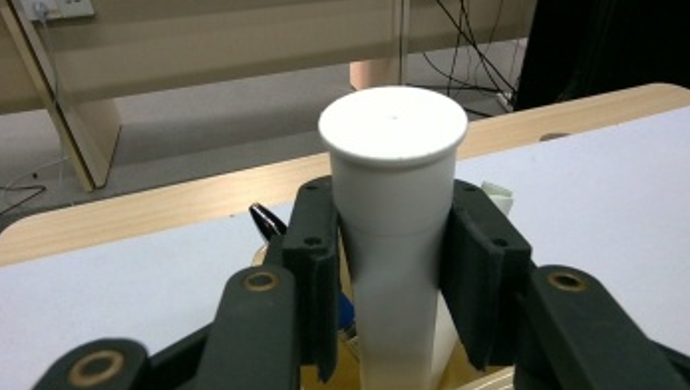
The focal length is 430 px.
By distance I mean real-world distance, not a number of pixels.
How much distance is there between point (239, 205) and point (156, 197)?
87 mm

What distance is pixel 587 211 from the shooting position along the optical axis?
0.341 m

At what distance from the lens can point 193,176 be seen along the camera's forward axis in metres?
1.668

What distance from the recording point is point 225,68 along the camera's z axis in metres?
1.549

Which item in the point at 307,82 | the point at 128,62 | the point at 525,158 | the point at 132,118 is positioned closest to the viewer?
the point at 525,158

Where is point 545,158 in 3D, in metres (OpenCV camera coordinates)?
(0.191, -0.035, 0.406)

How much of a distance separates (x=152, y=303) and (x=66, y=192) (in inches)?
66.21

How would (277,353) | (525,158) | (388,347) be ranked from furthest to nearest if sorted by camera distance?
(525,158), (388,347), (277,353)

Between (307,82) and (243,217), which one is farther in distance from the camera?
(307,82)

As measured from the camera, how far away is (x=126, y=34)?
139.7 cm

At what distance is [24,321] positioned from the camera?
10.95 inches

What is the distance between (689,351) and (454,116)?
253 millimetres

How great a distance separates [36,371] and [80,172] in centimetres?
155.1

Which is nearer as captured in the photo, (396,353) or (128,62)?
(396,353)

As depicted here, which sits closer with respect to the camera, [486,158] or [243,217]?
[243,217]

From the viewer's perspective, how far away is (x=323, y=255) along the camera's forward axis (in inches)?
3.03

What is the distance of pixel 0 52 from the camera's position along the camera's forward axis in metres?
1.332

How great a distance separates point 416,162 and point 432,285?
1.40 inches

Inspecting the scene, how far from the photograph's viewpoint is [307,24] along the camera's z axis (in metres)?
1.525

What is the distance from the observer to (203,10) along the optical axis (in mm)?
1412

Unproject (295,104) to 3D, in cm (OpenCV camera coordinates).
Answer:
(-24.8, -45.3, 215.3)

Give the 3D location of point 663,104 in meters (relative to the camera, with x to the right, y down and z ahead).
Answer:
(0.398, -0.113, 0.527)

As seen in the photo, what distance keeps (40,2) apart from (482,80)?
1760mm
